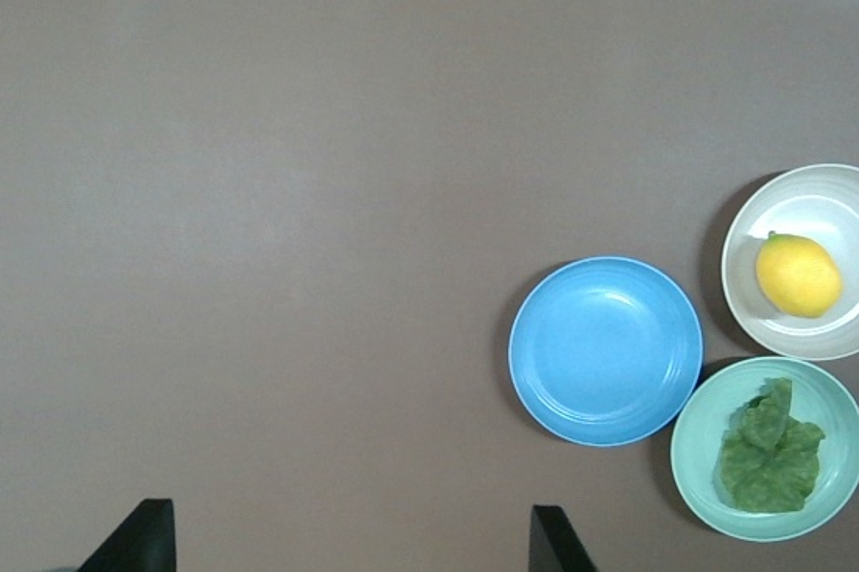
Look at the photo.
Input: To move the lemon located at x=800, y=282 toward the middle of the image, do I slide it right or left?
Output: left
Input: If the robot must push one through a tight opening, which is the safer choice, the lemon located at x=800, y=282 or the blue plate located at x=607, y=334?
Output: the lemon
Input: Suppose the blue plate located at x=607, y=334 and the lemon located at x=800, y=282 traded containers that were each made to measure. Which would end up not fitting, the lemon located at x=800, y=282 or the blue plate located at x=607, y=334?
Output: the blue plate
